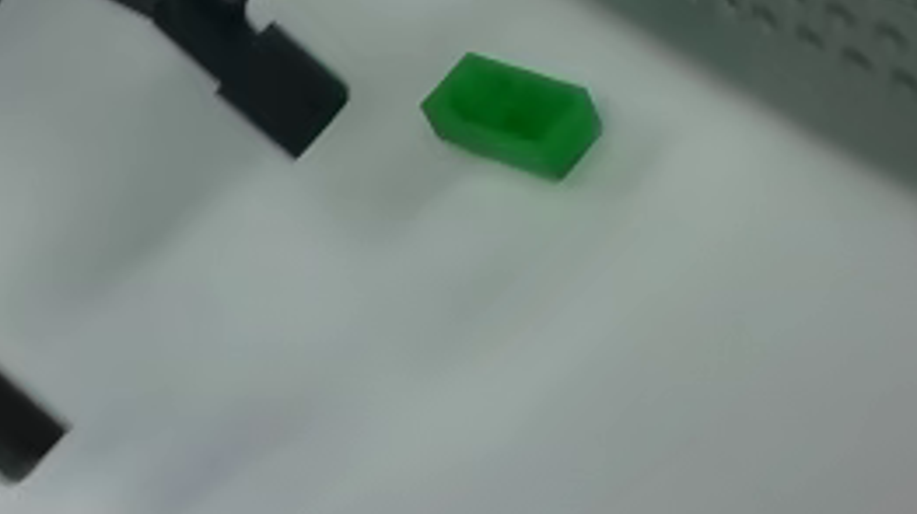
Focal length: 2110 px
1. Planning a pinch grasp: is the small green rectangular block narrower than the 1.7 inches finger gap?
yes
